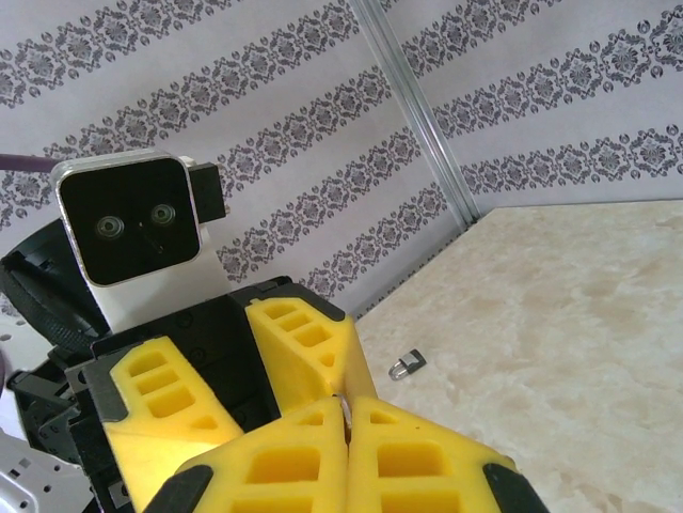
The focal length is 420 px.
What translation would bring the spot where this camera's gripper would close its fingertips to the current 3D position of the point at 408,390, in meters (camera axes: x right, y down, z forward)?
(0.083, 0.127, 0.433)

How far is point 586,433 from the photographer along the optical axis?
355mm

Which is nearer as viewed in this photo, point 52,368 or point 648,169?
point 52,368

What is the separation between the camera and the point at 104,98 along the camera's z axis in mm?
648

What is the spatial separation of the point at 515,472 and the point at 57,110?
0.77 m

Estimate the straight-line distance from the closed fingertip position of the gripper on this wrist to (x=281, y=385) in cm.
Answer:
5.9

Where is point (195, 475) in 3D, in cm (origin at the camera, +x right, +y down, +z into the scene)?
(-2.2, 3.2, 6.2)

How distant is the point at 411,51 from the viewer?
0.81 m

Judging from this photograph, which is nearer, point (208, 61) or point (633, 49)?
point (633, 49)

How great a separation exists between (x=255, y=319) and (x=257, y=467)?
81 mm

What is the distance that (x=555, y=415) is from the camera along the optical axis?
386mm

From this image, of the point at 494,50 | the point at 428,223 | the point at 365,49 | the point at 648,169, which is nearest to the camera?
the point at 648,169

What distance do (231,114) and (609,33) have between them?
0.57m

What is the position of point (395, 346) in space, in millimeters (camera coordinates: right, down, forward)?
(80, 128, 628)

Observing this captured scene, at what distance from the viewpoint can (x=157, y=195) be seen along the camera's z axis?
0.504 ft

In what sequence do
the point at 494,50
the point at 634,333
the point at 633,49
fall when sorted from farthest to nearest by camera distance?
the point at 494,50 → the point at 633,49 → the point at 634,333

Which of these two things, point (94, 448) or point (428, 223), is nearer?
point (94, 448)

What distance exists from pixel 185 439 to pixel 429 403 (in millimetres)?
433

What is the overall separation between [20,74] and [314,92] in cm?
45.5

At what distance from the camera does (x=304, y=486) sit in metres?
0.06

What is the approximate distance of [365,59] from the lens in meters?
0.82

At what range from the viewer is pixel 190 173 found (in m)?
0.16

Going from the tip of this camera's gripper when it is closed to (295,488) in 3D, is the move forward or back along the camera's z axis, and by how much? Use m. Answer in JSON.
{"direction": "back", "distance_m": 0.034}

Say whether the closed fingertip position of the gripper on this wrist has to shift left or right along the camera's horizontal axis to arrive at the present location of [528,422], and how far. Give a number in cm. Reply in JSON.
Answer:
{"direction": "right", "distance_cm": 17.6}

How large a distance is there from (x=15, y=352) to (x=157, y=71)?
0.55 m

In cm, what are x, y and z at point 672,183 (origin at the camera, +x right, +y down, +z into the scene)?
(45.0, -10.5, 56.4)

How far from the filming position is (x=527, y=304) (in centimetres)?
54.7
